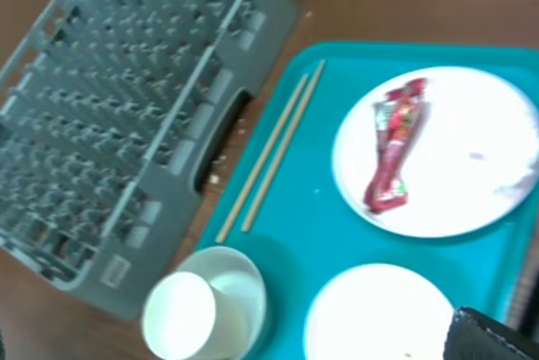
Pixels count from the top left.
From the end effector fingertips to the teal tray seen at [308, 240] it is 40.1 cm.
The arm's lateral step to align the jaws with the large white plate seen at [472, 168] is 23.0 cm right.
